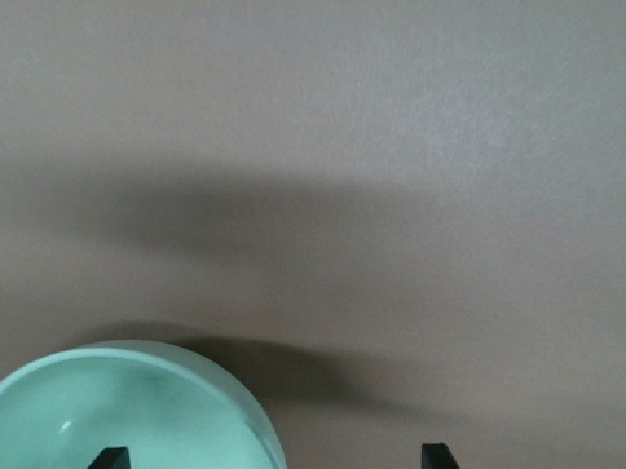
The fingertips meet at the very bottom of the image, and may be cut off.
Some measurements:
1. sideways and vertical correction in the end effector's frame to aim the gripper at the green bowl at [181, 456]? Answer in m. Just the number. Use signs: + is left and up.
(+0.051, -0.040)
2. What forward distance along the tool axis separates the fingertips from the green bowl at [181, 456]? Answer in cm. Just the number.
7.5
